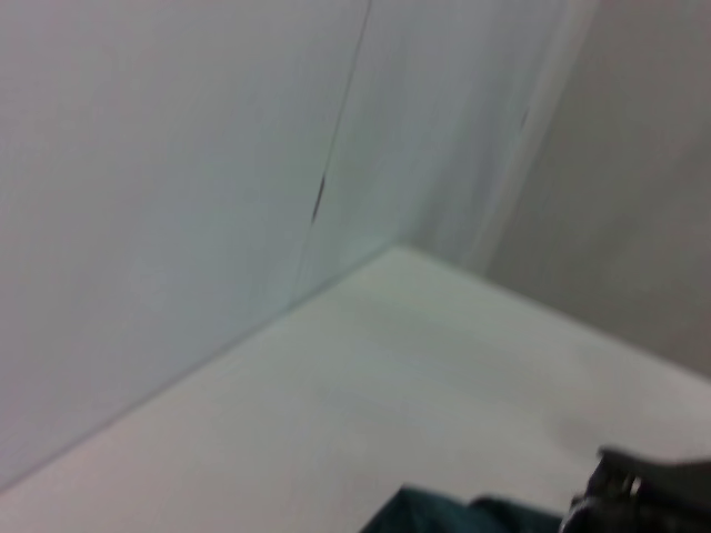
Looking at this photo, what's the depth of the point at column 137, row 116? Roughly is fine. 357 mm or so.
Quick one: depth of the point at column 710, row 230? Roughly is fine. Looks like 1442 mm.
is the point at column 120, row 439 further away than 800 mm from cam
Yes or no? No
Looking at this photo, what's the depth of the point at column 286, row 279? Roughly is fine. Roughly 626 mm.
